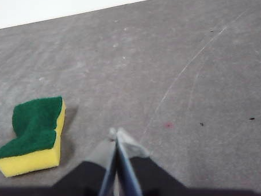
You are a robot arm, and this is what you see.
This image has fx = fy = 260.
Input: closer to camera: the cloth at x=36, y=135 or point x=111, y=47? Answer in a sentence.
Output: Comparing how far the cloth at x=36, y=135 and point x=111, y=47 are from the camera, the nearer is the cloth at x=36, y=135.
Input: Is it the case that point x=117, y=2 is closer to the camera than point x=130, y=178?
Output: No
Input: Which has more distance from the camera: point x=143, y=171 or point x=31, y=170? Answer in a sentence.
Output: Comparing point x=31, y=170 with point x=143, y=171, the object at greater depth is point x=31, y=170.
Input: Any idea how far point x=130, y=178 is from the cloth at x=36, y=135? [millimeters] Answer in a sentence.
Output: In the real scene, point x=130, y=178 and the cloth at x=36, y=135 are separated by 228 millimetres, point to point.
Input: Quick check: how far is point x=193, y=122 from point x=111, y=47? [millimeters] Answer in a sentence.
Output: The distance separating point x=193, y=122 and point x=111, y=47 is roughly 277 millimetres.
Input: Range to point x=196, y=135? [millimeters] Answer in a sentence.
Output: Point x=196, y=135 is at a depth of 292 millimetres.
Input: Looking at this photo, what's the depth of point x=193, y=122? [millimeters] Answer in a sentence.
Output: The z-distance from the camera to point x=193, y=122 is 309 millimetres.
